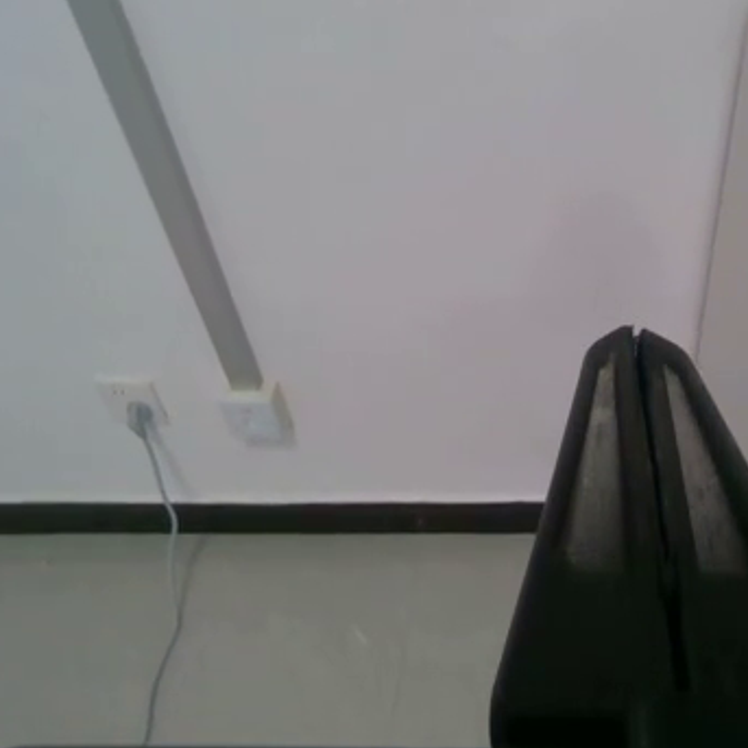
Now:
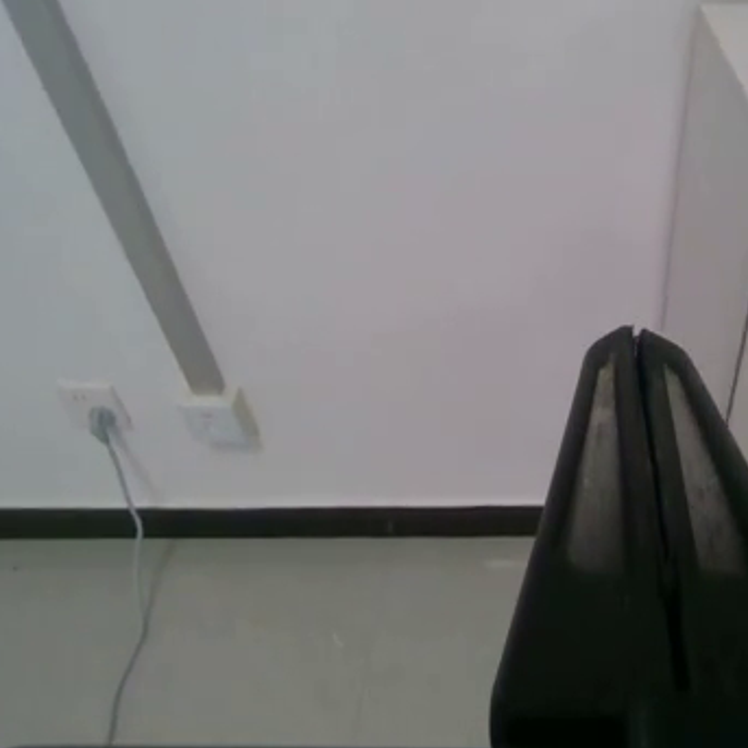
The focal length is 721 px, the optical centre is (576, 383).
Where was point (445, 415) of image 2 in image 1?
[480, 411]
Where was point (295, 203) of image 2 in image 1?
[341, 201]
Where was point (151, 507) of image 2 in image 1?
[185, 502]
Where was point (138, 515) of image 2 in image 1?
[173, 510]
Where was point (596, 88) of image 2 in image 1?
[644, 87]
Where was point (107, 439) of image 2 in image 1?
[145, 434]
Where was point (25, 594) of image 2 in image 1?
[59, 588]
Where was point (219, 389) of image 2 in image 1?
[257, 384]
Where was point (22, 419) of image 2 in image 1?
[61, 415]
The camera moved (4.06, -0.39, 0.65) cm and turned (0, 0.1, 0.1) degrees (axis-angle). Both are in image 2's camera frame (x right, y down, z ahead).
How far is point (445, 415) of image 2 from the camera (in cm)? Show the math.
In image 1: (480, 411)
Lens distortion: small
With the camera's turn undone = (480, 411) rotated by (0, -0.1, -0.1) degrees = (479, 411)
Parallax in x = 479 - 445 = 34 px
Pixels from centre = 479 - 576 = -97 px
Depth = (focal length * move right - pixels from centre * move ahead) / parallax = (721 * 4.06 - (-97) * 0.65) / 34 = (2927.26 - (-63.05)) / 34 = 2990.31 / 34 = 88.0 cm
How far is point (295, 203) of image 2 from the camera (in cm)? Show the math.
In image 1: (341, 201)
Lens distortion: small
With the camera's turn undone = (341, 201) rotated by (0, -0.1, -0.1) degrees = (339, 201)
Parallax in x = 339 - 295 = 44 px
Pixels from centre = 339 - 576 = -237 px
Depth = (focal length * move right - pixels from centre * move ahead) / parallax = (721 * 4.06 - (-237) * 0.65) / 44 = (2927.26 - (-154.05)) / 44 = 3081.31 / 44 = 70.0 cm
